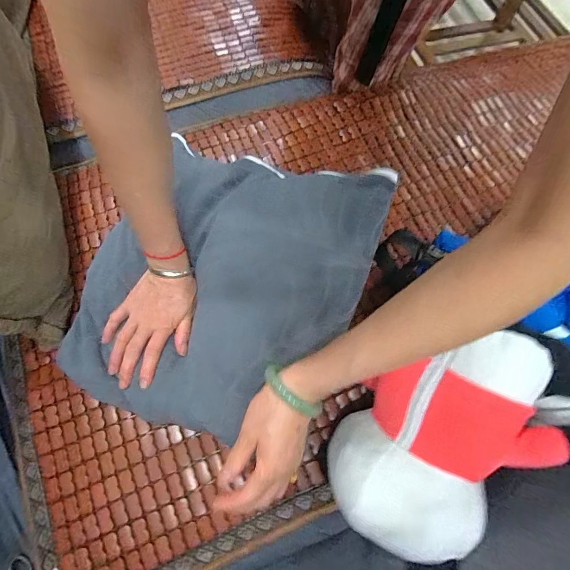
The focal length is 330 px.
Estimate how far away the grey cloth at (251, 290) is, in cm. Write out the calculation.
Edge pixels: (256, 158), (154, 424)
True size ≈ 36.9 cm
Size in pixels = √((256 − 154)² + (424 − 158)²) = 285 px
Depth = focal length × true size ÷ size in pixels = 330 × 36.9 ÷ 285 = 42.7 cm
